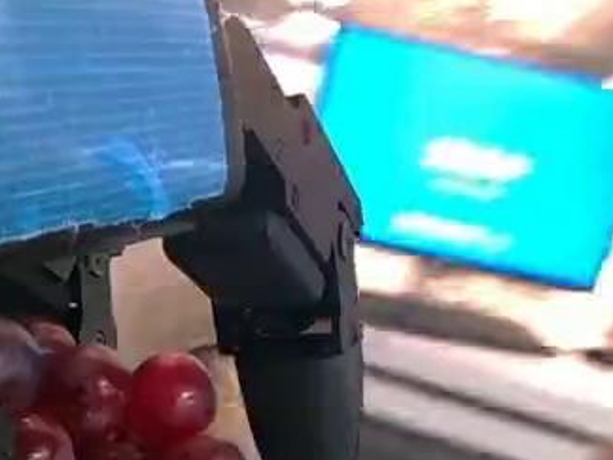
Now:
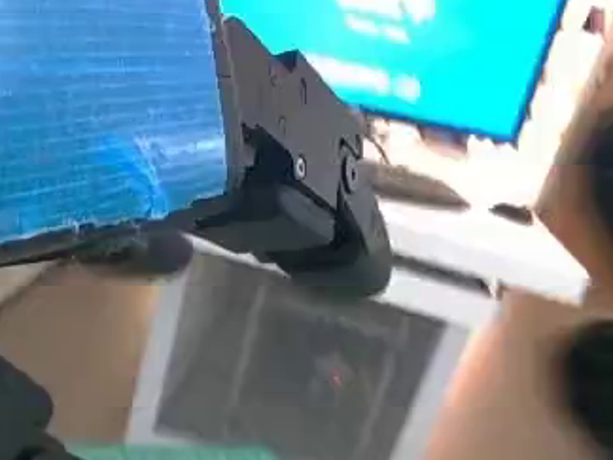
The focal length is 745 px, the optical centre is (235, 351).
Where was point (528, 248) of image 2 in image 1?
[612, 395]
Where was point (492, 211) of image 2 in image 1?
[574, 357]
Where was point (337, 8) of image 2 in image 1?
[425, 169]
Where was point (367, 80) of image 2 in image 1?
[454, 234]
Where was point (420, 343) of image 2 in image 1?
out of view
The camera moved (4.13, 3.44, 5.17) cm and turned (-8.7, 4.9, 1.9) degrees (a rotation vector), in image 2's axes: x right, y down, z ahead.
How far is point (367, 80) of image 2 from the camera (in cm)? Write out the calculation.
In image 1: (454, 234)
Lens distortion: small
Corrected for the turn = (454, 234) rotated by (8.7, -4.9, -1.9) degrees = (387, 112)
Disparity in y = 112 - 80 = 32 px
Pixels from centre = 112 - 351 = -239 px
Depth = (focal length * move down - pixels from centre * move ahead) / disparity = (745 * 3.44 - (-239) * 5.17) / 32 = (2562.8 - (-1235.63)) / 32 = 3798.43 / 32 = 118.7 cm
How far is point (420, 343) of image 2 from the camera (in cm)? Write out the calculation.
In image 1: out of view, so can't triangulate
Depth: about 147.7 cm
